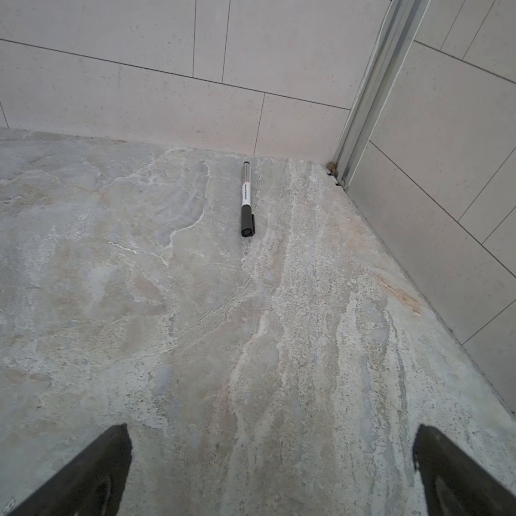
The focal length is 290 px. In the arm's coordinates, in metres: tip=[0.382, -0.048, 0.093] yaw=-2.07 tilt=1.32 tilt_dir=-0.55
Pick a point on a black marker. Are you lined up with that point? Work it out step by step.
Black marker: at (247, 199)
Where the gripper would land, going straight down: (245, 494)
Gap right in the image ≈ -0.022 m
Gap up in the image ≈ 0.252 m
Image right, in the arm's axes = (cos(yaw), sin(yaw)) = (cos(-2.07), sin(-2.07)) = (-0.479, -0.878)
Image up, in the arm's axes = (-sin(yaw), cos(yaw)) = (0.878, -0.479)
Move = gap right * image right + gap up * image up = -0.022 * (-0.479, -0.878) + 0.252 * (0.878, -0.479) = (0.232, -0.101) m
Target = tip + move = (0.382, -0.048) + (0.232, -0.101) = (0.614, -0.149) m
Length of the move = sqrt(0.232^2 + (-0.101)^2) = 0.253 m
Lined up (within 0.02 m)? 0.253 >= 0.02, so no
